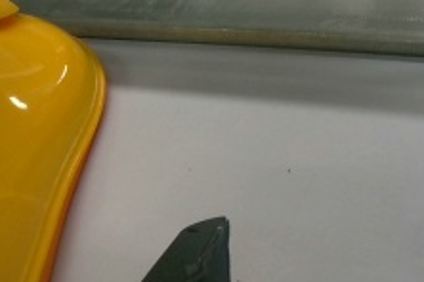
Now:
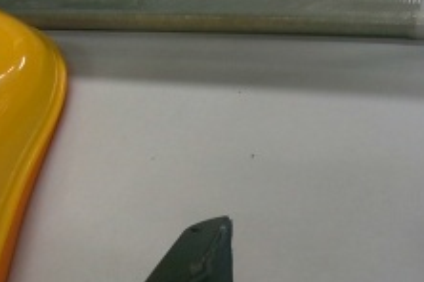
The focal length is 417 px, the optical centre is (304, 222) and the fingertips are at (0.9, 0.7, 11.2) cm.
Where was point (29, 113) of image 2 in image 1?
[71, 120]
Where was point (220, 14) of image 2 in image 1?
[256, 28]
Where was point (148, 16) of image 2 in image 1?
[184, 28]
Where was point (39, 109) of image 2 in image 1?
[80, 117]
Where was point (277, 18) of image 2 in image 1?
[313, 33]
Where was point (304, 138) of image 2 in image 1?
[337, 153]
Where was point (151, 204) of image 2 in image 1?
[188, 215]
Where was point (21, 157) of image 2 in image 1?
[64, 164]
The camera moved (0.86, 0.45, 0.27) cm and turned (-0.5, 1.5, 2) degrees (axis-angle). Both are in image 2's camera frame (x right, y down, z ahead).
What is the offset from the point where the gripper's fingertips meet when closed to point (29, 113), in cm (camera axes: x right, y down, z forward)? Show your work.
In image 1: (71, 120)
Lens distortion: small
Without the rotation = (71, 120) rotated by (0.5, -1.5, -2) degrees = (52, 123)
Disparity in x = 52 - 29 = 23 px
Pixels from centre = 52 - 304 = -252 px
Depth = (focal length × move right - pixels from centre × move ahead) / disparity = (417 × 0.86 - (-252) × 0.27) / 23 = (358.62 - (-68.04)) / 23 = 426.66 / 23 = 18.6 cm
Right of the camera = (x - centre x) × depth / focal length = (29 - 304) × 18.6 / 417 = -12.3 cm
Down from the camera = (y - centre y) × depth / focal length = (113 - 222) × 18.6 / 417 = -4.9 cm
From the fingertips = (right, down, depth) - fingertips = (-12.3, -4.9, 18.6) - (0.9, 0.7, 11.2) = (-13.2, -5.6, 7.4) cm
Between the fingers? no
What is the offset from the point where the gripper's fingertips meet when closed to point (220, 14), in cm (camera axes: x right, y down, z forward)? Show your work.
In image 1: (256, 28)
Lens distortion: small
Without the rotation = (256, 28) rotated by (0.5, -1.5, -2) degrees = (238, 25)
Disparity in x = 238 - 220 = 18 px
Pixels from centre = 238 - 304 = -66 px
Depth = (focal length × move right - pixels from centre × move ahead) / disparity = (417 × 0.86 - (-66) × 0.27) / 18 = (358.62 - (-17.82)) / 18 = 376.44 / 18 = 20.9 cm
Right of the camera ≈ -4.3 cm
Down from the camera ≈ -10.6 cm
From the fingertips = (right, down, depth) - fingertips = (-4.3, -10.6, 20.9) - (0.9, 0.7, 11.2) = (-5.2, -11.3, 9.7) cm
Between the fingers? no
